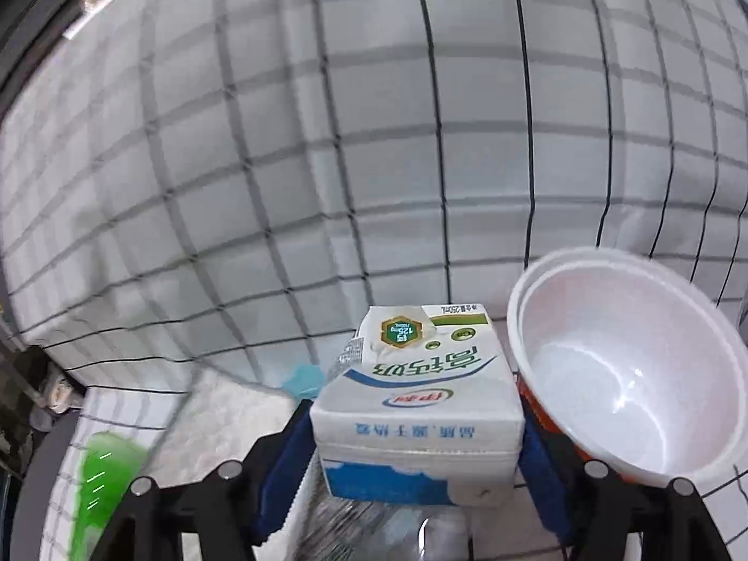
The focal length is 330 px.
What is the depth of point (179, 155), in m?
0.117
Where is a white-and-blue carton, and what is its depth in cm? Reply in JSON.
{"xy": [419, 420], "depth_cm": 9.1}
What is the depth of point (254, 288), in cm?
17.5
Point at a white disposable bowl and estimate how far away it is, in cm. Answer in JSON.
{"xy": [624, 352], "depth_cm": 19.3}
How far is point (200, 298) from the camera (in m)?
0.170
